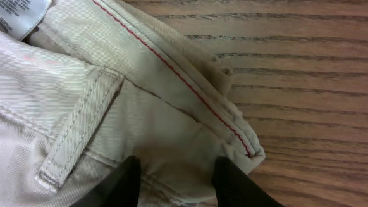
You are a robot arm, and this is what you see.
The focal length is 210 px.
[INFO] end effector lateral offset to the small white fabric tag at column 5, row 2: 96 mm left
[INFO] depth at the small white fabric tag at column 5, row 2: 113 mm
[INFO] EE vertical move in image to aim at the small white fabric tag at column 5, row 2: up
